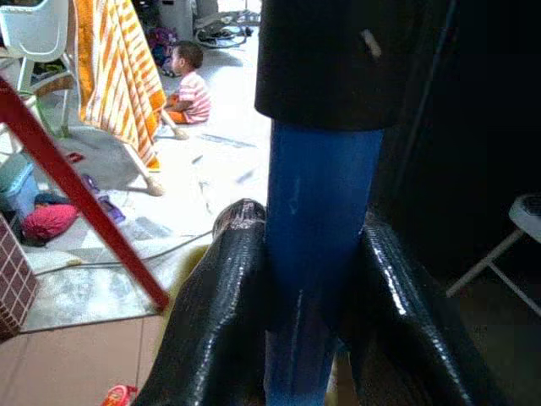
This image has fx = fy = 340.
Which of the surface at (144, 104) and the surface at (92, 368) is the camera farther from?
surface at (144, 104)

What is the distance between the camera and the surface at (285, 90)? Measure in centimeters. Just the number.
5.7

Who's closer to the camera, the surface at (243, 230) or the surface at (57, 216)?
surface at (243, 230)

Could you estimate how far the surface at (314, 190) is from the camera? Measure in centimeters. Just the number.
6.0

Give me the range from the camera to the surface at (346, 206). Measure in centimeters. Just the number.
6.2

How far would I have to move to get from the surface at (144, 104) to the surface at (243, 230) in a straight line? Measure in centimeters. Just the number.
149.0

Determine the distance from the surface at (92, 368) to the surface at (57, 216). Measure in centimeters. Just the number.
59.0

